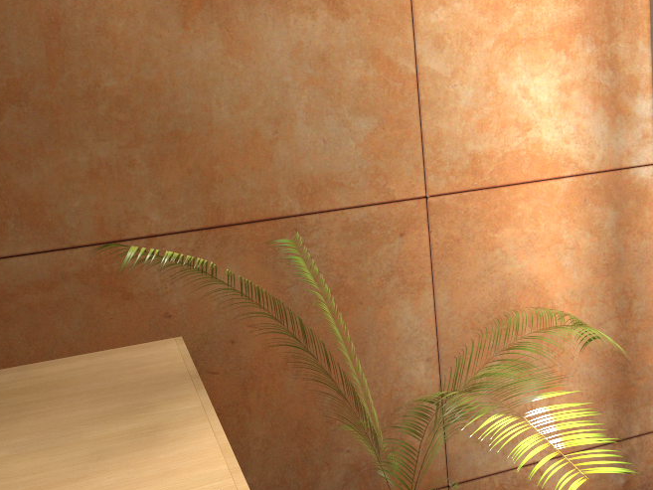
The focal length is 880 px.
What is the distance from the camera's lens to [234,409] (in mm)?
2536

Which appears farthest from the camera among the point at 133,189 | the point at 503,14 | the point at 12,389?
the point at 503,14

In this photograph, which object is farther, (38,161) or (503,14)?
(503,14)

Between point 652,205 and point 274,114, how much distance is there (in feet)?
4.23

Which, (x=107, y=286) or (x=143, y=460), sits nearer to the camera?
(x=143, y=460)

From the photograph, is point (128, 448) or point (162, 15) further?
point (162, 15)

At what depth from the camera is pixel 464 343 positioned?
2702mm

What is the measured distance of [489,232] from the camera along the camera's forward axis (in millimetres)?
2661

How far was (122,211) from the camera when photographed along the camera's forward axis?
2.35 m

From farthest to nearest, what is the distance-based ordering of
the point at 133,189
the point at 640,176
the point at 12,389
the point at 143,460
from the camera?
1. the point at 640,176
2. the point at 133,189
3. the point at 12,389
4. the point at 143,460

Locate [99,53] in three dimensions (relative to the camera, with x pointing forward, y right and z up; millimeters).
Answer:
(2267, -574, 488)

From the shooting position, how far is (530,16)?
257 centimetres

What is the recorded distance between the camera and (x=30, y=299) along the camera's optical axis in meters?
2.33

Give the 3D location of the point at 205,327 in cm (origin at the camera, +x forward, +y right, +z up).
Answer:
(247, -33, -22)

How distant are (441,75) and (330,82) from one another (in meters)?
0.34

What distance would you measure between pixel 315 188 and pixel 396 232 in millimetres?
279

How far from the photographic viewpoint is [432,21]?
98.1 inches

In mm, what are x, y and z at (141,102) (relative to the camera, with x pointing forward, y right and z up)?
(2317, -478, 370)

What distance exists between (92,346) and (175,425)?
63cm

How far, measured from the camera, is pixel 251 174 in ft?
7.97

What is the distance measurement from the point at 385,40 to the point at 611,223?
96 cm

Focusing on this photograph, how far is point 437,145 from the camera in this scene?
8.41ft

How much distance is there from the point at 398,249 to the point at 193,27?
2.80ft
